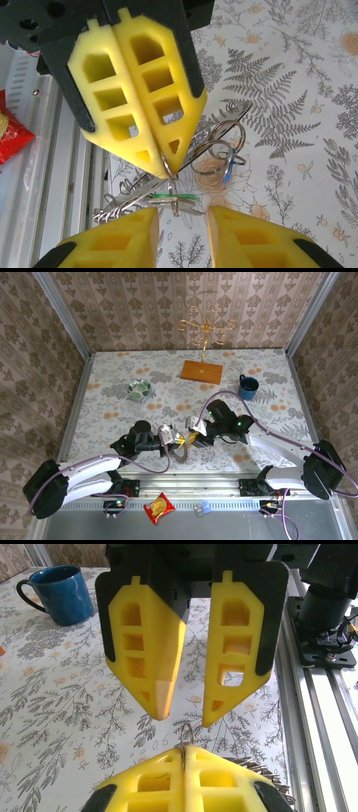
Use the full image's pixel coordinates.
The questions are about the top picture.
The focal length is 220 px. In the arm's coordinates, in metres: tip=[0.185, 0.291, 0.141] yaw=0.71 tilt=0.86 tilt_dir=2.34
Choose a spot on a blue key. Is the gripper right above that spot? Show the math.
Blue key: at (228, 175)
Going straight down, the gripper lands at: (192, 225)
Error right in the image ≈ 0.039 m
Error up in the image ≈ 0.047 m
Image right, in the arm's axes = (cos(yaw), sin(yaw)) = (cos(0.71), sin(0.71)) = (0.758, 0.652)
Image up, in the arm's axes = (-sin(yaw), cos(yaw)) = (-0.652, 0.758)
Move = error right × image right + error up × image up = 0.039 × (0.758, 0.652) + 0.047 × (-0.652, 0.758) = (-0.001, 0.061) m
Target = tip + move = (0.185, 0.291) + (-0.001, 0.061) = (0.184, 0.352) m
Distance to move = √((-0.001)² + 0.061²) = 0.061 m
Lined up (within 0.02 m)? 0.061 ≥ 0.02, so no
